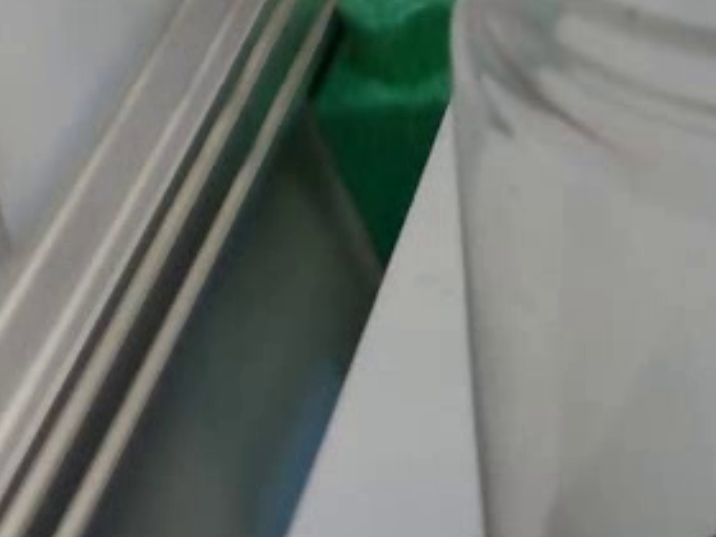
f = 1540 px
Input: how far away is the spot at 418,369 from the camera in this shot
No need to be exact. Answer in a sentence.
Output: In camera coordinates, the spot at 418,369 has a depth of 52 centimeters.
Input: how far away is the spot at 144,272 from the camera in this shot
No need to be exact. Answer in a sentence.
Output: In camera coordinates, the spot at 144,272 has a depth of 66 centimeters.
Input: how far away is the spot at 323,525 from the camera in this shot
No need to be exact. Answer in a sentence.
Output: In camera coordinates, the spot at 323,525 has a depth of 49 centimeters.
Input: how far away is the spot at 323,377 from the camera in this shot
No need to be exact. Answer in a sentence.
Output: In camera coordinates, the spot at 323,377 has a depth of 97 centimeters.
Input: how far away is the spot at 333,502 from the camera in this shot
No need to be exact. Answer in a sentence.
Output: In camera coordinates, the spot at 333,502 has a depth of 49 centimeters.
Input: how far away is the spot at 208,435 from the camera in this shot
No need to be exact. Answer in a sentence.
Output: In camera coordinates, the spot at 208,435 has a depth of 84 centimeters.
